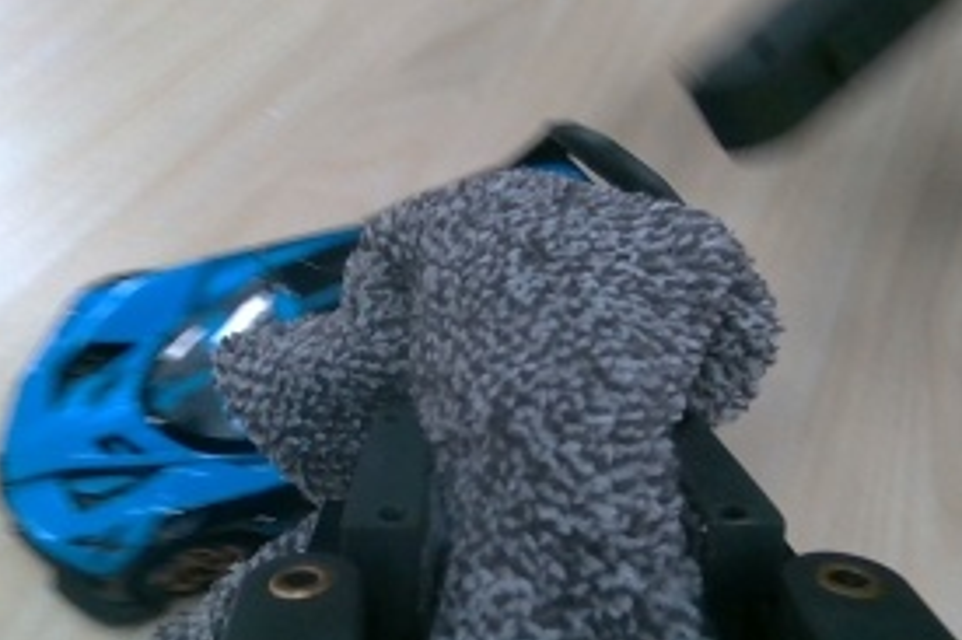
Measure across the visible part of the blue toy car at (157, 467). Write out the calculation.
Physical size ~ 7.5 cm
Edges: (130, 622), (193, 263)
Apparent size = sqrt((193 - 130)**2 + (622 - 263)**2) = 364 px
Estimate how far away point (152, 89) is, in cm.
23.8
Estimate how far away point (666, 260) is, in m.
0.083
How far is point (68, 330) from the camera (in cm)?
15.9
